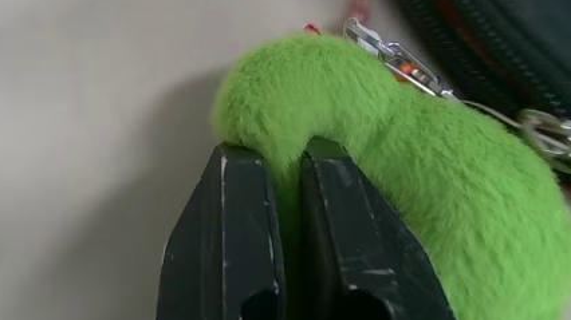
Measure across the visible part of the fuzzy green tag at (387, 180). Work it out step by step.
True size ~ 6.9 cm
Edges: (224, 79), (570, 295)
Apparent size = sqrt((570 - 224)**2 + (295 - 79)**2) = 408 px
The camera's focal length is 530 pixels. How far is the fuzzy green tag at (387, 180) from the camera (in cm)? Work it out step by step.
Distance = focal length * true size / apparent size = 530 * 6.9 / 408 = 9.0 cm
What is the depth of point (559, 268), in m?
0.085
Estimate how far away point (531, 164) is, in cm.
9.4
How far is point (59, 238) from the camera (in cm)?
10.2
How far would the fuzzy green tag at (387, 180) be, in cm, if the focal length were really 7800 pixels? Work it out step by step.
Distance = focal length * true size / apparent size = 7800 * 6.9 / 408 = 131.9 cm
